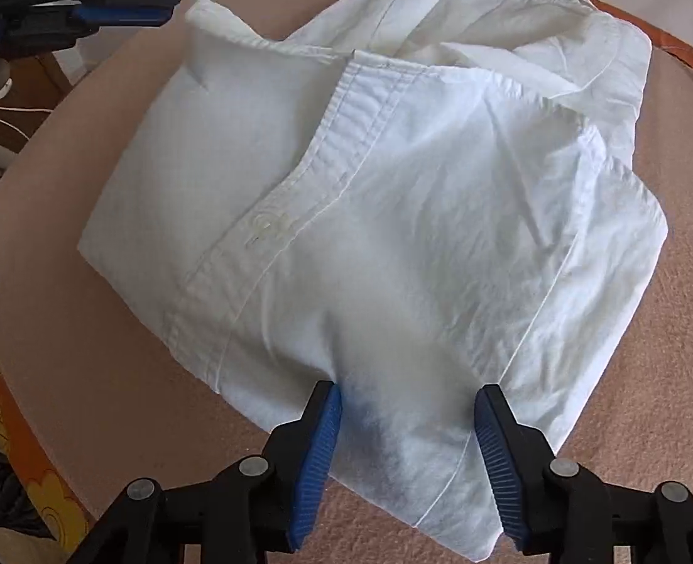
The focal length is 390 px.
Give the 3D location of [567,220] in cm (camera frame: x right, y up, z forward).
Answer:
(7.2, 2.1, 11.2)

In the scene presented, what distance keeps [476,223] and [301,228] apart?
0.060 m

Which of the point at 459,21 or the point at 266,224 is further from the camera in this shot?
the point at 459,21

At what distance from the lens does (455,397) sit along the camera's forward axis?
0.355ft

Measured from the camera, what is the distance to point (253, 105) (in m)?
0.148

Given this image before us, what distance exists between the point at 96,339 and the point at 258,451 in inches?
4.47

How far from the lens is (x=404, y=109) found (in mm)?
130

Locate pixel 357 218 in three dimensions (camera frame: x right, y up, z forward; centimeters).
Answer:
(0.4, 2.2, 13.5)

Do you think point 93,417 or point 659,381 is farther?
point 93,417

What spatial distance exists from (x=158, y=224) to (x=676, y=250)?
24.9 centimetres

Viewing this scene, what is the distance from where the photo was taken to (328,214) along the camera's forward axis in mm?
136

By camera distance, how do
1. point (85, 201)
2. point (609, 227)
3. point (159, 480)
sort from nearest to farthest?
1. point (609, 227)
2. point (159, 480)
3. point (85, 201)

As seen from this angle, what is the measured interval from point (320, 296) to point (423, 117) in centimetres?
7.4

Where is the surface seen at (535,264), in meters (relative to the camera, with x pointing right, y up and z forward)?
(0.059, 0.006, 0.112)

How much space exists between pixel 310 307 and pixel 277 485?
0.201 feet

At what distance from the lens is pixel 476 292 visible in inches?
4.57

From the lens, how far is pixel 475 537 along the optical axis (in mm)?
97

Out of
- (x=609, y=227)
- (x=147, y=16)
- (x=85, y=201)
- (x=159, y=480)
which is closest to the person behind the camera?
(x=609, y=227)

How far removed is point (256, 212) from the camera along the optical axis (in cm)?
14.0

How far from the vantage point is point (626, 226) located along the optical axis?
0.113 metres

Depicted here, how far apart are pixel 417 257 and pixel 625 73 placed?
0.730ft

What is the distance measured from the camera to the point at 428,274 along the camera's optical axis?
12.3 cm

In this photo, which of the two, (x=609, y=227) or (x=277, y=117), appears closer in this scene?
(x=609, y=227)
